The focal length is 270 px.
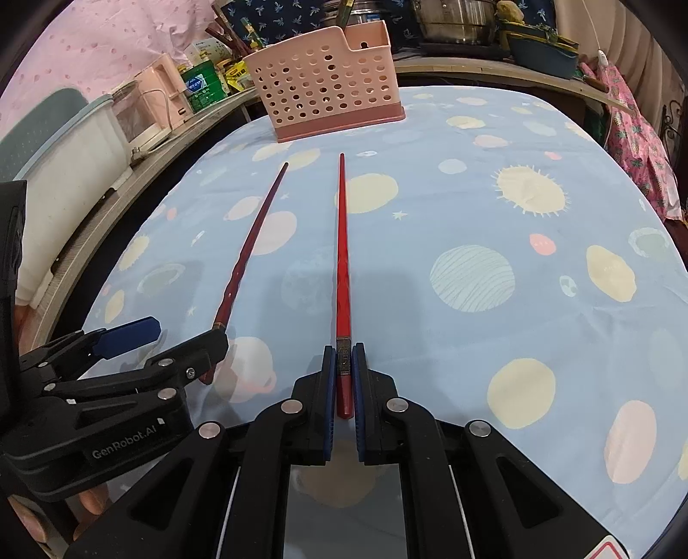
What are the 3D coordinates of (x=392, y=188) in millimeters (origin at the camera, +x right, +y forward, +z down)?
(37, 198, -79)

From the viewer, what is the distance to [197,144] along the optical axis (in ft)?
1.398

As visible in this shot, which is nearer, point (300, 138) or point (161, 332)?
point (161, 332)

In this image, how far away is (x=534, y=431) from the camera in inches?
3.23

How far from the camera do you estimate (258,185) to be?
0.262m

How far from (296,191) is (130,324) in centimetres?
17.9

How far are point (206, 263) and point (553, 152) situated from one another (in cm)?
35.6

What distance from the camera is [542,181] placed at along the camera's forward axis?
16.5 centimetres

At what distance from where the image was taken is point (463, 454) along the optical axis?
0.200ft

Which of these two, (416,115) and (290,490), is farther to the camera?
(416,115)

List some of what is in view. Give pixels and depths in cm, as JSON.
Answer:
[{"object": "brighter red chopstick", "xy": [341, 259], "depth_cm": 16.4}]

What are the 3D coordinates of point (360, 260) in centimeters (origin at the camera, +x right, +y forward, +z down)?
(0.9, 16.3, -1.8)

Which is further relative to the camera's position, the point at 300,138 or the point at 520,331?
the point at 300,138

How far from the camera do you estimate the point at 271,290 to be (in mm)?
167

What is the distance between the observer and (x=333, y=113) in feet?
0.952

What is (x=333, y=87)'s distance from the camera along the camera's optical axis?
26.0 cm

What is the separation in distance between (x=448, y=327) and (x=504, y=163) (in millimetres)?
171

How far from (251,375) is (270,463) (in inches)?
3.51
